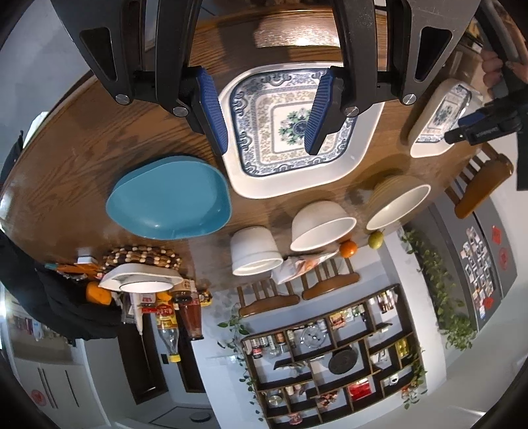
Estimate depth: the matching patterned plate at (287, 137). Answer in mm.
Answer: 178
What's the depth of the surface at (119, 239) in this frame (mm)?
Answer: 250
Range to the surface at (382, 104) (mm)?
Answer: 140
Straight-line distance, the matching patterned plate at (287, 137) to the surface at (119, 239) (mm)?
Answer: 280
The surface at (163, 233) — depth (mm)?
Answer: 232
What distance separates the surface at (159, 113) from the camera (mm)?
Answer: 124
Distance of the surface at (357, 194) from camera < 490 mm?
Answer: yes
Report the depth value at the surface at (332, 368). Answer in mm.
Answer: 1042
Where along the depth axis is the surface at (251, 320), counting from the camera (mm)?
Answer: 1366
